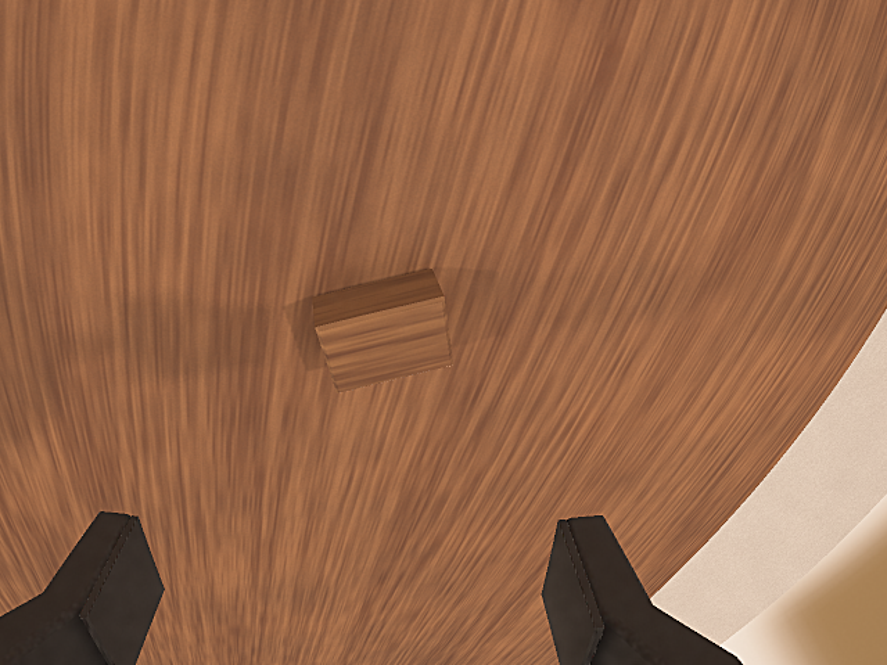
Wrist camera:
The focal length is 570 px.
Lining my fingers up with the block takes a sideways move of 0.006 m right.
The three-part move needed to put the fingertips on the point at column 832, row 234 is 0.225 m right, 0.042 m up and 0.140 m forward.
Aligning the claw with the point at column 374, row 256 in the end effector's frame takes 0.004 m right and 0.032 m up.
The approach depth from the fingertips to the block is about 0.090 m.
Ignoring sideways offset, the point at column 374, row 256 is ahead of the fingertips along the gripper's pointing direction by 0.104 m.
